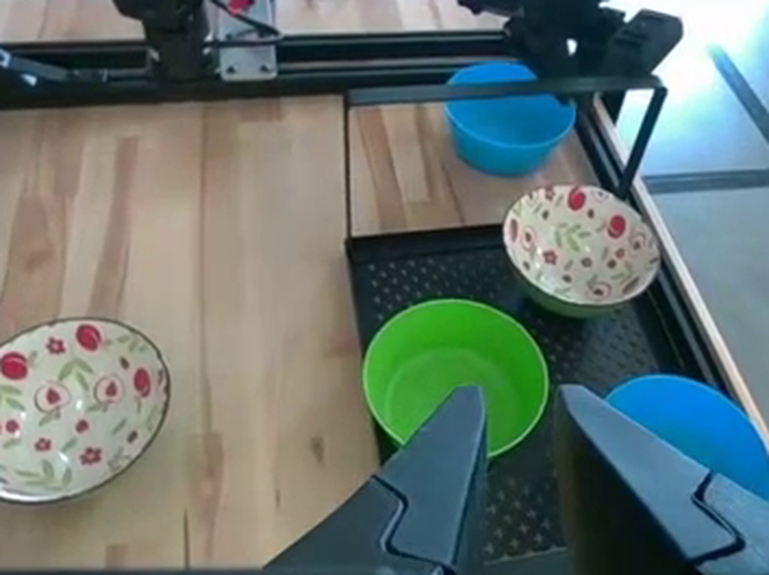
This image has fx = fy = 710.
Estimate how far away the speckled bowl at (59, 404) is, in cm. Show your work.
Actual span ≈ 10.4 cm
Edge pixels: (18, 335), (94, 486)
Span in pixels = sqrt((94 - 18)^2 + (486 - 335)^2) = 169 px
Distance = focal length * actual span / span in pixels = 710 * 10.4 / 169 = 43.7 cm
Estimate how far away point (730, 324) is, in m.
1.66
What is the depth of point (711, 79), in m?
2.31
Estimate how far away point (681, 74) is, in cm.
229.2
